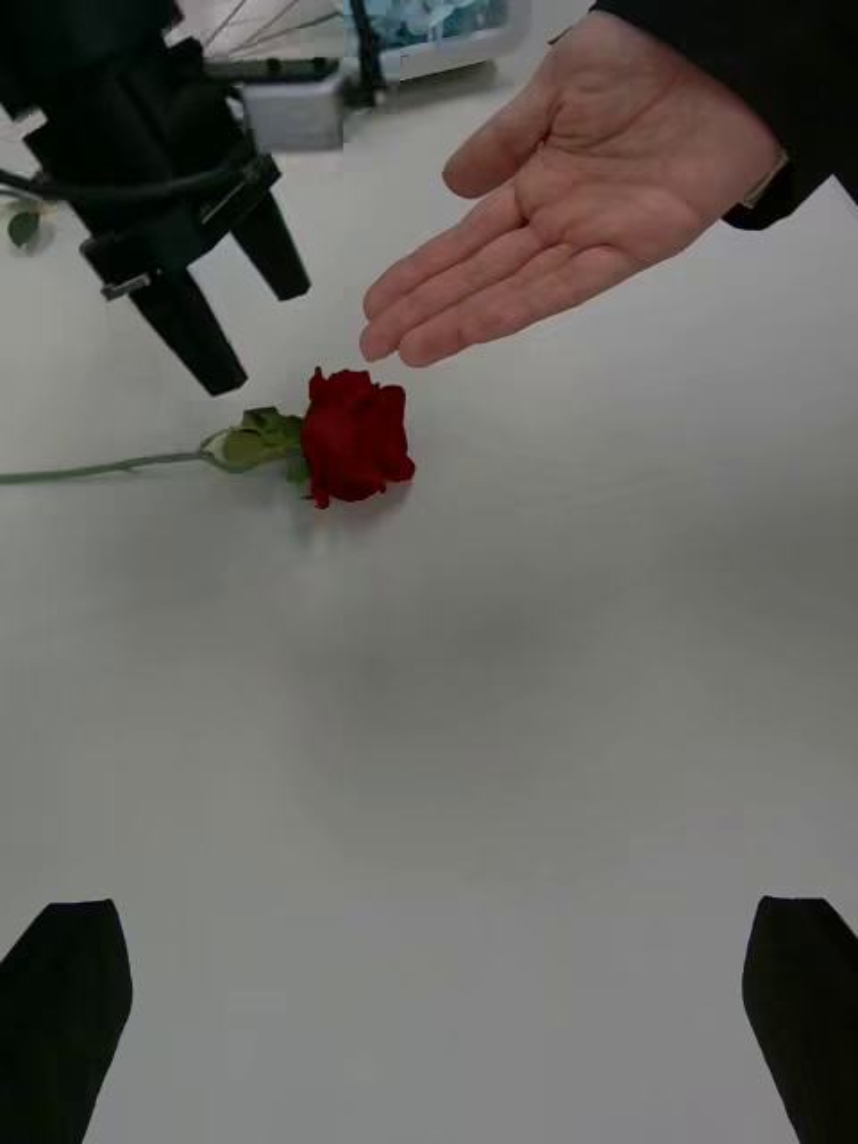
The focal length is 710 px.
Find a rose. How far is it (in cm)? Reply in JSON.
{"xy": [349, 435], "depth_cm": 42.2}
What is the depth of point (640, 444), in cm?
45.8
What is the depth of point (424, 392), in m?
0.50
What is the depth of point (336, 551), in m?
0.45
